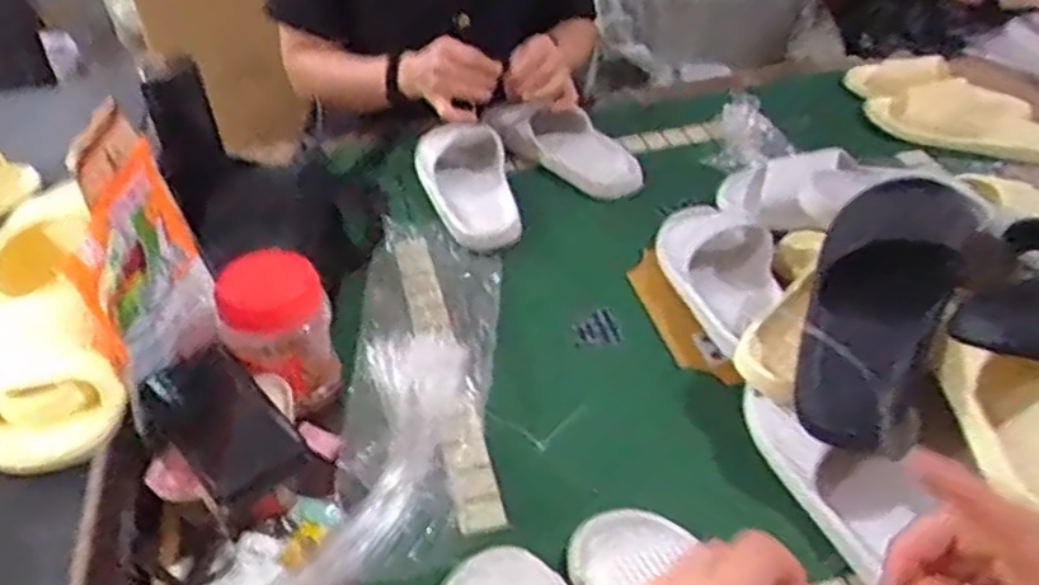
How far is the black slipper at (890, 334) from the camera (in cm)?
68.4
